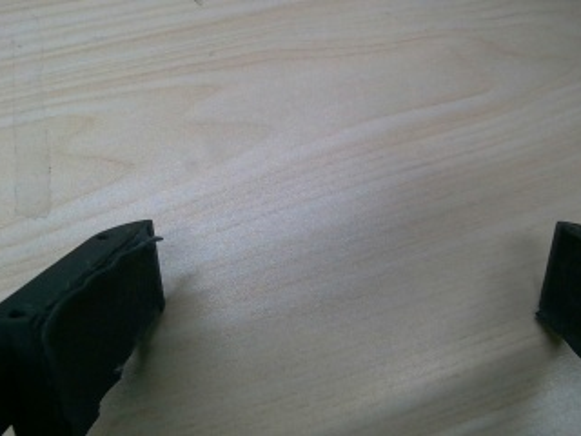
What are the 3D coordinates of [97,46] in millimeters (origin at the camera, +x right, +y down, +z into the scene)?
(-67, -60, 142)

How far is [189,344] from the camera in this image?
9.5 cm

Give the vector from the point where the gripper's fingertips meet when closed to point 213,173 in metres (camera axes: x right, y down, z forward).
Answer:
(-0.040, -0.020, 0.003)

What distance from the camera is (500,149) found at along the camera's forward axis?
0.373 ft

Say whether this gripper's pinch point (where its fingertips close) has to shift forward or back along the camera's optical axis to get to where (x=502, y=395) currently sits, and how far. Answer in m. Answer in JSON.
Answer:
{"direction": "back", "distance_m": 0.027}

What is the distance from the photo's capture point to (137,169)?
0.387 feet

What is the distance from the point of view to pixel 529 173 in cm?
11.0

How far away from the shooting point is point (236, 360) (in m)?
0.09

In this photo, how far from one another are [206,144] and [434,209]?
69 millimetres

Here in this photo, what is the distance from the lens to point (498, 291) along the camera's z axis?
95 mm

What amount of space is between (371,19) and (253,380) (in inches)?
4.99

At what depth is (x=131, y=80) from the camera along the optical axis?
0.440 ft

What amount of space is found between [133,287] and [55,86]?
9.4cm

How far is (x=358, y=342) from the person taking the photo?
0.09 metres

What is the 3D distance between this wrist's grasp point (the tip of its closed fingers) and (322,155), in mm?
28

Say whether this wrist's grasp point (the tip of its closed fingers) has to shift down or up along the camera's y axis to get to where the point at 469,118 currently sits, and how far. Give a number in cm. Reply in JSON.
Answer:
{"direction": "up", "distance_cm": 3.9}

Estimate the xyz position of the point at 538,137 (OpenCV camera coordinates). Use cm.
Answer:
(7.6, -2.5, 11.5)

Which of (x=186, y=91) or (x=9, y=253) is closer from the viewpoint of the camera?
(x=9, y=253)

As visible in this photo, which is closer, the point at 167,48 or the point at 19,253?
the point at 19,253

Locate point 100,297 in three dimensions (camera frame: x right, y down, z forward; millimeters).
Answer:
(-31, 13, 68)

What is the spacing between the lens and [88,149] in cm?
12.2

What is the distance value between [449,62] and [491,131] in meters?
0.03

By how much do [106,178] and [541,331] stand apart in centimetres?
12.3

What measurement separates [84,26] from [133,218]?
85 mm

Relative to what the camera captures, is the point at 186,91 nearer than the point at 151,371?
No
